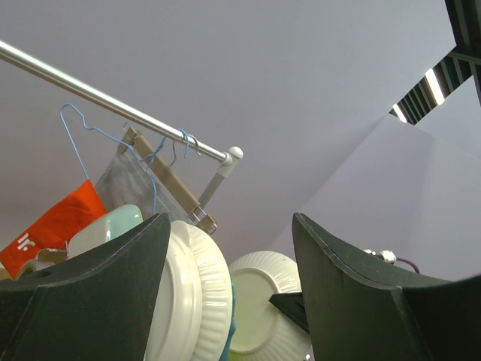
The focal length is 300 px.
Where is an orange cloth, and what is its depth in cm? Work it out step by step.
Position in the image: (83, 207)
Edges: (5, 267), (97, 195)
Apparent size = √((97 − 5)² + (267 − 195)²) = 117 px
Actual size ≈ 21.2 cm
Distance = focal length × actual size / apparent size = 300 × 21.2 / 117 = 54.4 cm
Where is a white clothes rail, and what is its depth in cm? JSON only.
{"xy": [69, 82], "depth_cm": 35.8}
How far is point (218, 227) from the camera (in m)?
1.00
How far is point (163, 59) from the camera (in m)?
0.63
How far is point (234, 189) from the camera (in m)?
0.93
